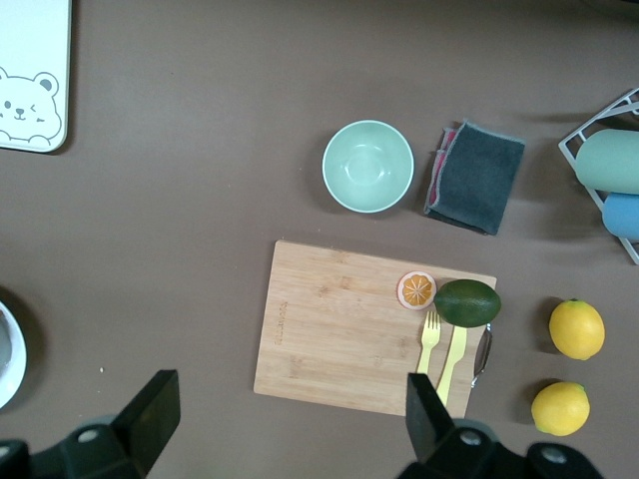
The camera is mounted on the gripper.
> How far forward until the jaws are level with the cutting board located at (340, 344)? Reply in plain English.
0.401 metres along the approach axis.
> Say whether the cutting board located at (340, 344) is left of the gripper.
no
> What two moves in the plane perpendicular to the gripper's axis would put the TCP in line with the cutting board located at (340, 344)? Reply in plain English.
Move the gripper 0.043 metres to the right and 0.143 metres down.
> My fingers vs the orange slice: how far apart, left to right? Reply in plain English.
That's 0.151 metres to the right.
